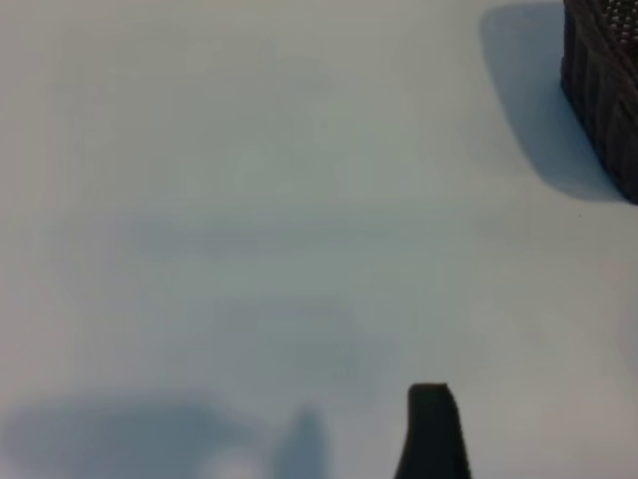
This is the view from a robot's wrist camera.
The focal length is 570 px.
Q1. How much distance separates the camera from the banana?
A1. I don't see a banana.

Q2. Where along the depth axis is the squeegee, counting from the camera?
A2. I'd need a view that shows the squeegee, and this one doesn't.

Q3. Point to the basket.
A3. 627,90

